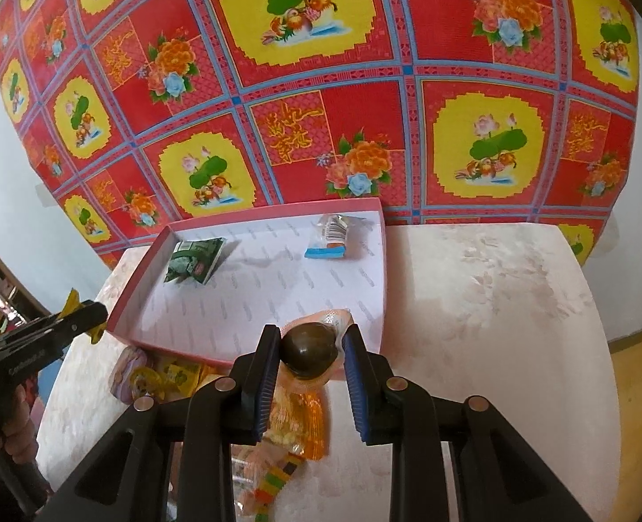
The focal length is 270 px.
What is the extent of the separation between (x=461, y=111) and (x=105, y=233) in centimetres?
53.8

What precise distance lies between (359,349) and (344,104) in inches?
7.66

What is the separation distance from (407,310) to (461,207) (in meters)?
0.133

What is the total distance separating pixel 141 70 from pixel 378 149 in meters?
0.250

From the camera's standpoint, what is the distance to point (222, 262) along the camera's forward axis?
0.969 ft

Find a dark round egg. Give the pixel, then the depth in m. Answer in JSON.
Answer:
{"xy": [310, 351], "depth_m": 0.113}

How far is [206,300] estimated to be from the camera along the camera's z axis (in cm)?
26.2

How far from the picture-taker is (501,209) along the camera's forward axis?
246 millimetres

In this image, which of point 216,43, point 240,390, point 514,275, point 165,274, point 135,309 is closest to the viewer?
point 240,390

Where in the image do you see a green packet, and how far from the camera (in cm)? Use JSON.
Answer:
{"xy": [195, 259], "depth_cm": 26.9}

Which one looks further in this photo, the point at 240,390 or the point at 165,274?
the point at 165,274

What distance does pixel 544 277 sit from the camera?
18.7cm

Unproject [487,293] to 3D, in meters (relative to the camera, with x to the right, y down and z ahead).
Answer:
(0.140, 0.027, 0.198)

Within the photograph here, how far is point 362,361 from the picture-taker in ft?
0.286

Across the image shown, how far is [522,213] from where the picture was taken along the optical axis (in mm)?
243

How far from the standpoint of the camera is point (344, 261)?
0.257 meters

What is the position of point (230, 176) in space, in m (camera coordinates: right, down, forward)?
(-0.097, -0.091, 0.272)

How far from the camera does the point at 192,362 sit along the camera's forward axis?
0.198 m

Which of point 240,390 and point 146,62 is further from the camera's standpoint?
point 146,62

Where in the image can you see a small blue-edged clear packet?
(332, 235)

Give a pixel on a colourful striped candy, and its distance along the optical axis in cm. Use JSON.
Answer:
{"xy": [273, 488], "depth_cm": 11.6}
